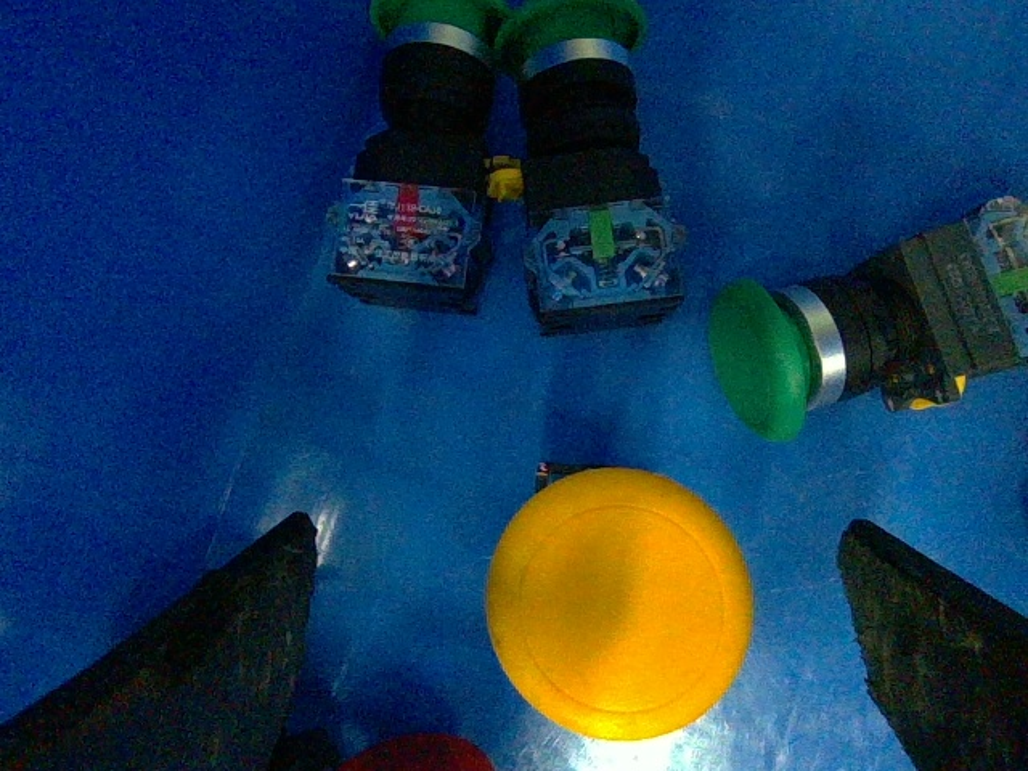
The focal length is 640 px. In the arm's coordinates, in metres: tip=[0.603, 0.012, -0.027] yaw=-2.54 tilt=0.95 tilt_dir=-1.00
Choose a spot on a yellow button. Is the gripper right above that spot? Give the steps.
Yellow button: at (620, 601)
Going straight down, the gripper lands at: (567, 526)
Error right in the picture: about 0.005 m
Error up in the picture: about -0.013 m
Picture right, in the arm's axes = (cos(yaw), sin(yaw)) = (cos(-2.54), sin(-2.54)) = (-0.824, -0.566)
Picture up, in the arm's axes = (-sin(yaw), cos(yaw)) = (0.566, -0.824)
Move = error right * picture right + error up * picture up = 0.005 * (-0.824, -0.566) + (-0.013) * (0.566, -0.824) = (-0.011, 0.008) m
New position = tip + move = (0.603, 0.012) + (-0.011, 0.008) = (0.592, 0.020) m
Length of the move = sqrt((-0.011)^2 + 0.008^2) = 0.014 m
Lined up (within 0.02 m)? 0.014 < 0.02, so yes
